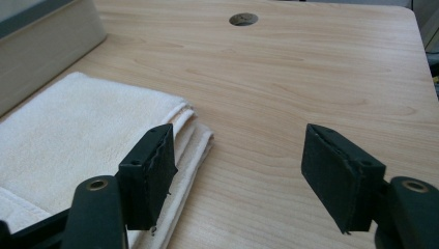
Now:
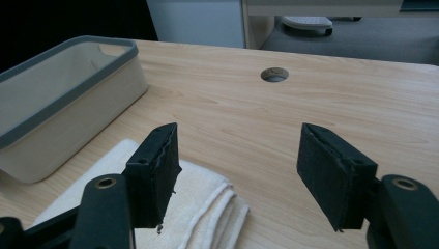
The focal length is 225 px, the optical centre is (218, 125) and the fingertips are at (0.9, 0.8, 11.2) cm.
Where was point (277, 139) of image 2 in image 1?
[245, 75]
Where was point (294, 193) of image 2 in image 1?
[261, 121]
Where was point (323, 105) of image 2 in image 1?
[292, 44]
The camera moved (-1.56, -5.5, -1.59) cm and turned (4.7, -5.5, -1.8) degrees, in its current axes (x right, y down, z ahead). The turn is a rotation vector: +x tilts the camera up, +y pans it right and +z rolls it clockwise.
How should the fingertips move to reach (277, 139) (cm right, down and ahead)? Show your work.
Same point in image 1: (245, 75)
Lens distortion: small
Corrected for the turn = (245, 75) rotated by (-4.7, 5.5, 1.8) degrees = (268, 95)
Disparity in y = 95 − 139 = -44 px
Pixels from centre = 95 − 125 = -30 px
Depth = (focal length × move down − pixels from centre × move ahead) ÷ disparity = (225 × (-5.5) − (-30) × (-1.59)) ÷ (-44) = (-1237.5 − 47.7) ÷ (-44) = -1285.2 ÷ (-44) = 29.2 cm
Right of the camera = (x − centre x) × depth ÷ focal length = (277 − 218) × 29.2 ÷ 225 = 7.7 cm
Down from the camera = (y − centre y) × depth ÷ focal length = (139 − 125) × 29.2 ÷ 225 = 1.8 cm
From the fingertips = (right, down, depth) − fingertips = (7.7, 1.8, 29.2) − (0.9, 0.8, 11.2) = (6.8, 1.0, 18.0) cm
Would the fingertips close on that exact spot? no
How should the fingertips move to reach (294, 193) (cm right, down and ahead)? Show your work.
Same point in image 1: (261, 121)
Lens distortion: small
Corrected for the turn = (261, 121) rotated by (-4.7, 5.5, 1.8) degrees = (284, 141)
Disparity in y = 141 − 193 = -52 px
Pixels from centre = 141 − 125 = 16 px
Depth = (focal length × move down − pixels from centre × move ahead) ÷ disparity = (225 × (-5.5) − 16 × (-1.59)) ÷ (-52) = (-1237.5 − (-25.44)) ÷ (-52) = -1212.06 ÷ (-52) = 23.3 cm
Right of the camera = (x − centre x) × depth ÷ focal length = (294 − 218) × 23.3 ÷ 225 = 7.9 cm
Down from the camera = (y − centre y) × depth ÷ focal length = (193 − 125) × 23.3 ÷ 225 = 7.0 cm
From the fingertips = (right, down, depth) − fingertips = (7.9, 7.0, 23.3) − (0.9, 0.8, 11.2) = (7.0, 6.2, 12.1) cm
Would the fingertips close on that exact spot? no
